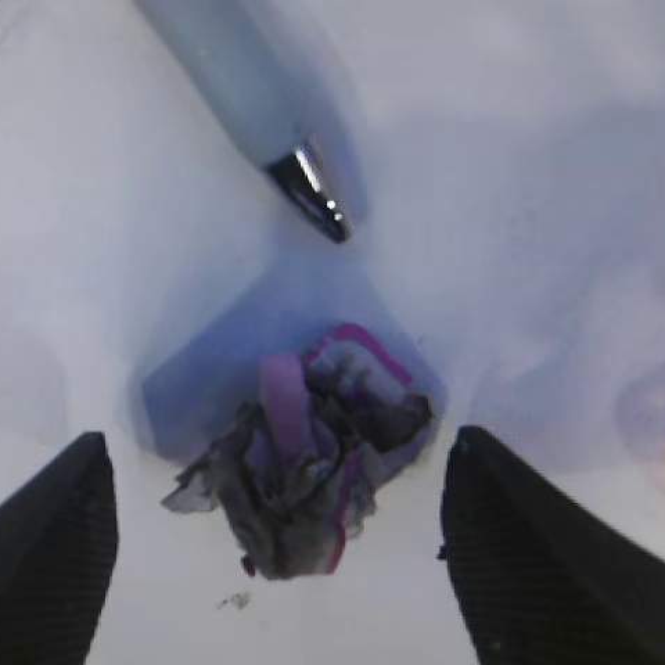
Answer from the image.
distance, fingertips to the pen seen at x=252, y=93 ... 62 millimeters
